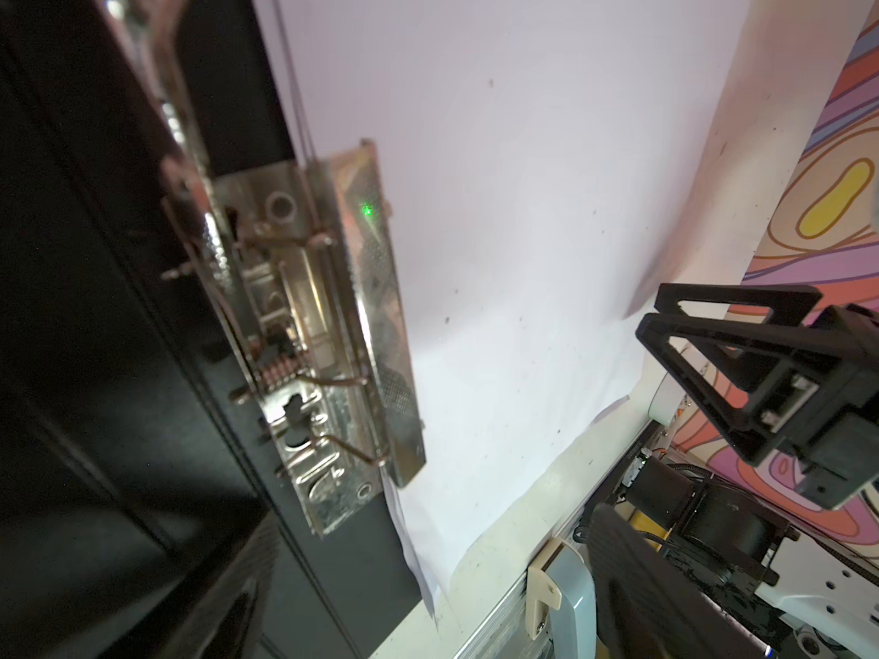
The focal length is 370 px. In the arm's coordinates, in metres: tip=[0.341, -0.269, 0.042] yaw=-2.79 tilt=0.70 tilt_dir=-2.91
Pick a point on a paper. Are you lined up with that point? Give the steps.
Paper: at (535, 113)
Spot straight below the gripper: (366, 468)
Offset right in the image ≈ 0.058 m
Offset up in the image ≈ 0.087 m
Image right, in the arm's axes = (cos(yaw), sin(yaw)) = (cos(-2.79), sin(-2.79)) = (-0.939, -0.344)
Image up, in the arm's axes = (-sin(yaw), cos(yaw)) = (0.344, -0.939)
Move = offset right × image right + offset up × image up = 0.058 × (-0.939, -0.344) + 0.087 × (0.344, -0.939) = (-0.025, -0.102) m
Target = tip + move = (0.341, -0.269) + (-0.025, -0.102) = (0.316, -0.371) m
Distance to move = √((-0.025)² + (-0.102)²) = 0.105 m
Lined up (within 0.02 m)? 0.105 ≥ 0.02, so no
